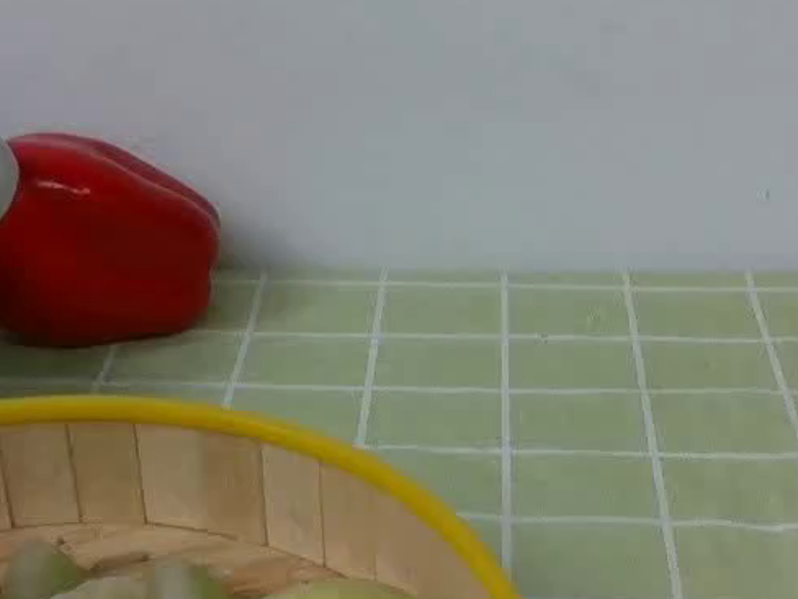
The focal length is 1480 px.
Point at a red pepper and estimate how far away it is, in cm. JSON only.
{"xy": [95, 257], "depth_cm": 52.5}
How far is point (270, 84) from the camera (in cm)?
56.4
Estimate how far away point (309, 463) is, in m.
0.387
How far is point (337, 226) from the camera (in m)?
0.594
